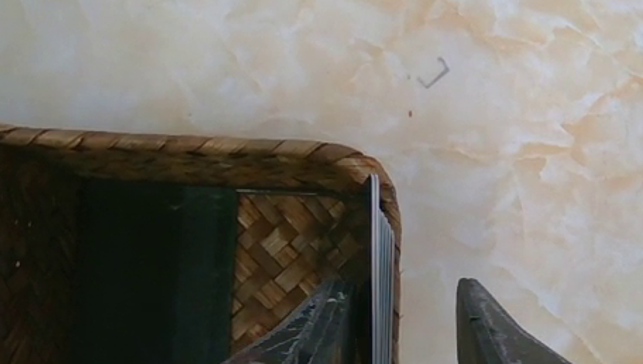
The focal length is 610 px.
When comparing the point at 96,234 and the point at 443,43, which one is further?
the point at 443,43

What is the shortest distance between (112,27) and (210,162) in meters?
0.100

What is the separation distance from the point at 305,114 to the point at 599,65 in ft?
0.435

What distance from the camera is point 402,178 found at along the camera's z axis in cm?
24.8

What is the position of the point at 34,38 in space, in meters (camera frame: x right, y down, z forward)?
(-0.107, -0.054, 0.251)

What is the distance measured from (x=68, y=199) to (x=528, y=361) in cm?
18.1

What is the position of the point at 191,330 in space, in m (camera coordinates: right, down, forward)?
(-0.046, 0.054, 0.228)

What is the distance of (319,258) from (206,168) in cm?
6.1

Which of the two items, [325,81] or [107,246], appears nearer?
[107,246]

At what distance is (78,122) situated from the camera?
246 mm

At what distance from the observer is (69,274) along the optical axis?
0.226m

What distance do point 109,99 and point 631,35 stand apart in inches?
8.80

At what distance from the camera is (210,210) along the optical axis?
236mm

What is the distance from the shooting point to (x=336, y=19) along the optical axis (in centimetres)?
25.8

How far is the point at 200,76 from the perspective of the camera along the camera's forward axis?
25.1 cm

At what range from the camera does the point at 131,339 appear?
0.747ft

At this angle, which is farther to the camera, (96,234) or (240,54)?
(240,54)

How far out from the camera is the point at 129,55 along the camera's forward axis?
251 millimetres

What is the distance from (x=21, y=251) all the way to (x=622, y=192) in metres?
0.226

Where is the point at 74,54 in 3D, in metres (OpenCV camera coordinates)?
(-0.092, -0.048, 0.251)

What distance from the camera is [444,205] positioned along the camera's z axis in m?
0.246
